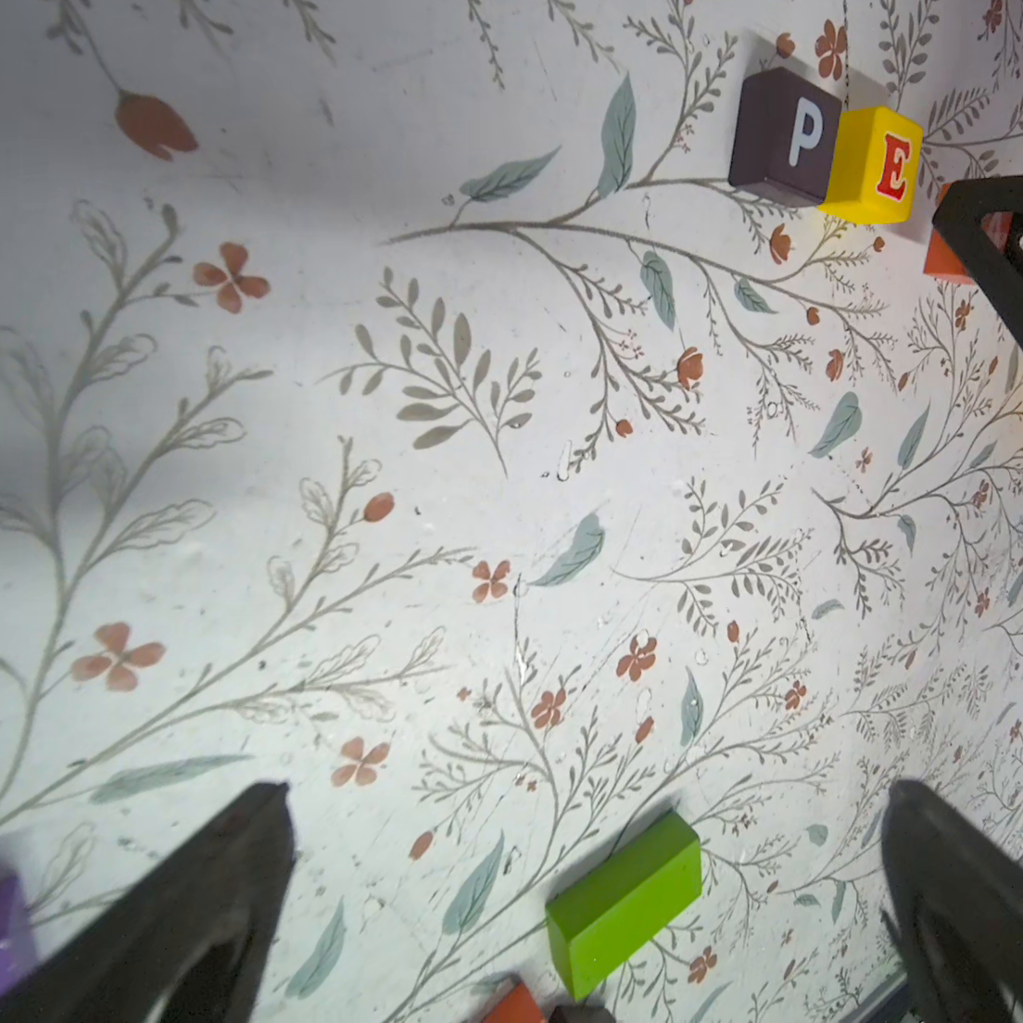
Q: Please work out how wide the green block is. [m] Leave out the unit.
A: 0.033
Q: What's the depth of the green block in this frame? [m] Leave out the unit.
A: 0.212
